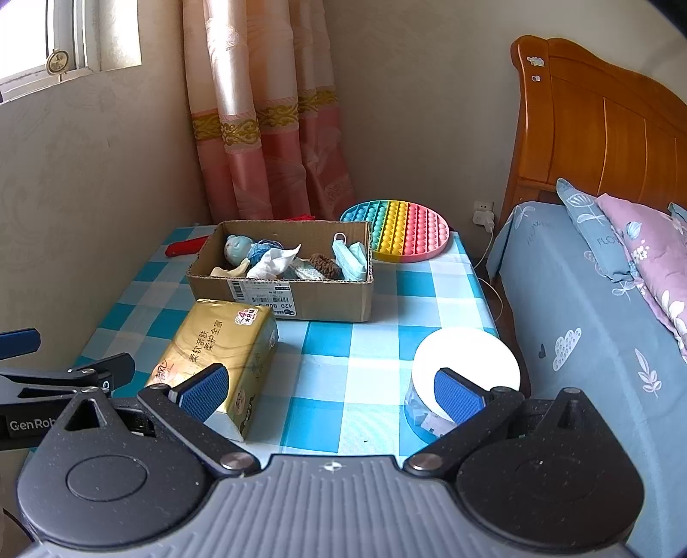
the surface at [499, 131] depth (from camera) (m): 0.955
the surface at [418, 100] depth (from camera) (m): 0.941
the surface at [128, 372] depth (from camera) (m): 0.154
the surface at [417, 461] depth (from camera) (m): 0.057
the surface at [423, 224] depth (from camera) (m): 0.551
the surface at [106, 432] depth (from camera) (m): 0.055
